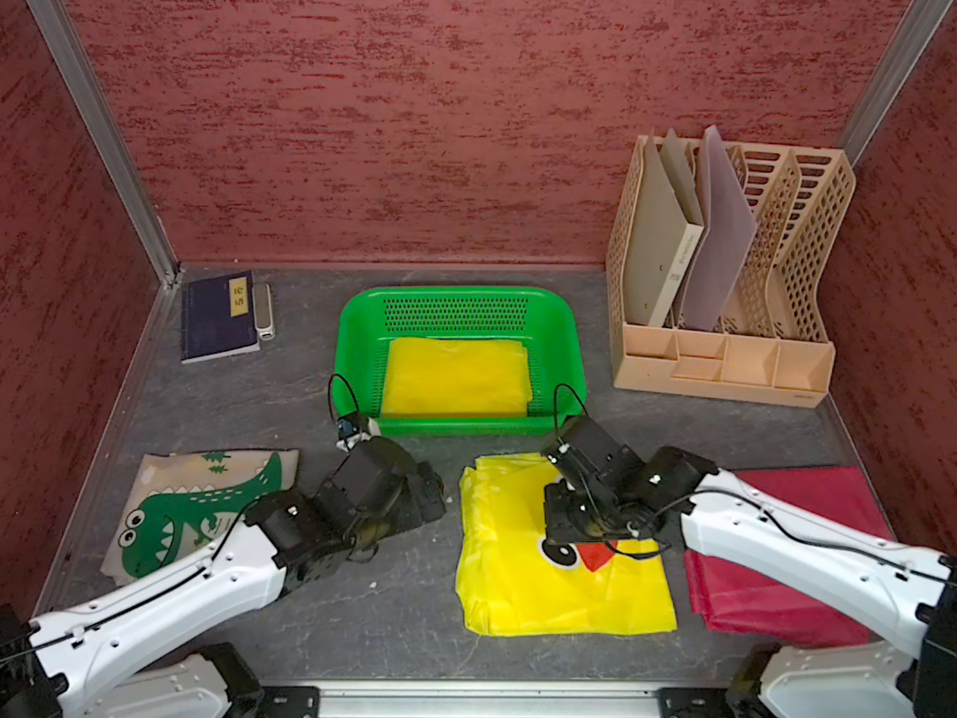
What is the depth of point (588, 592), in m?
0.844
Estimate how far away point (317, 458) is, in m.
0.986
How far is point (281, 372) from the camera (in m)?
1.080
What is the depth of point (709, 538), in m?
0.543
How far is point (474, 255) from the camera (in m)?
1.254
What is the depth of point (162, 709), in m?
0.561
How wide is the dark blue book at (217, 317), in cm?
13.1
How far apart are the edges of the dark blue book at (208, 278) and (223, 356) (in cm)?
17.8
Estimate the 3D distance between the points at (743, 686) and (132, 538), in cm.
75.3
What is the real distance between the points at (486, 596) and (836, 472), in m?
0.535
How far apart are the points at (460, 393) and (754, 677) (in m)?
0.541
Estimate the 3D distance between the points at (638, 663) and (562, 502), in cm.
25.2
